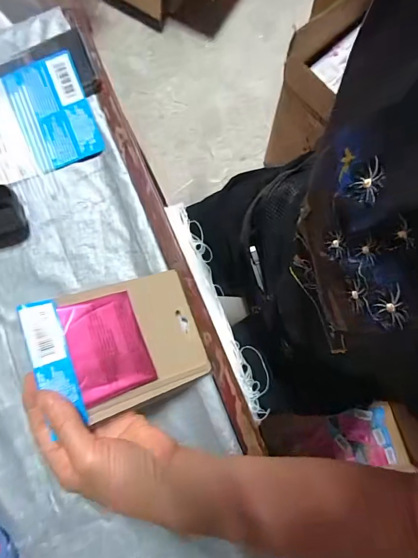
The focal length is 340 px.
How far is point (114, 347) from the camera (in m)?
0.317
